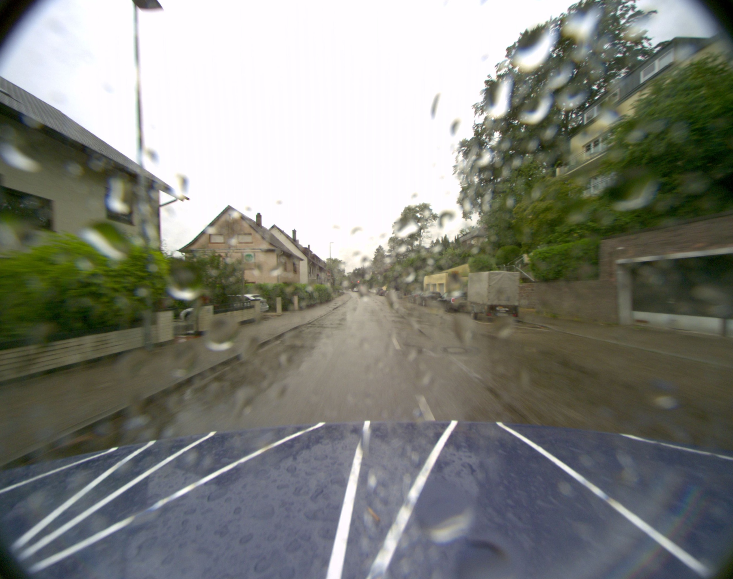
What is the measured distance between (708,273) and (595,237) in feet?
22.3

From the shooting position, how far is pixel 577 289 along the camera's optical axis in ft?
37.2

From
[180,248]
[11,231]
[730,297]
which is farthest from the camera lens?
[180,248]

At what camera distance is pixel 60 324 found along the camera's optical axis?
17.2 ft

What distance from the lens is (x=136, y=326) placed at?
6.59 meters

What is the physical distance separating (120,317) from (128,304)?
321 mm

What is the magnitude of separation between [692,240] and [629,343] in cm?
333

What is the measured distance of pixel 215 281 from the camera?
10.6 metres

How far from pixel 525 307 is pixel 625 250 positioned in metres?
8.68

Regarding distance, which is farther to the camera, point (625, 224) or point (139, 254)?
point (625, 224)

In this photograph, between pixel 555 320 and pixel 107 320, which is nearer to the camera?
pixel 107 320

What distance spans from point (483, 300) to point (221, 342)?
1090 cm

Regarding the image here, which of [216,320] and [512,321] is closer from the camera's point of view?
[216,320]

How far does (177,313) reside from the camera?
8611 mm

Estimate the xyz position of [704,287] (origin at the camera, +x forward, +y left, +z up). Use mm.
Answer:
(7491, -9778, 156)

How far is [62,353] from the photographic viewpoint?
491cm

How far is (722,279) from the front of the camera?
7065mm

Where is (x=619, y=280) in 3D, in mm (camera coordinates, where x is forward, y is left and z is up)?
(9571, -9351, 443)

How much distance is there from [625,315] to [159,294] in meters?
15.7

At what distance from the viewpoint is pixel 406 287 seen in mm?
55985

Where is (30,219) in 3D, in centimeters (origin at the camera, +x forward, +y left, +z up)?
(894, 1173, 252)

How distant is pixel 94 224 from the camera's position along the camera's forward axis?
9.96 metres

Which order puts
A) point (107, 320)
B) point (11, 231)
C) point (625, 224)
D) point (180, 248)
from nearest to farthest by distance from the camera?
point (107, 320) < point (11, 231) < point (625, 224) < point (180, 248)
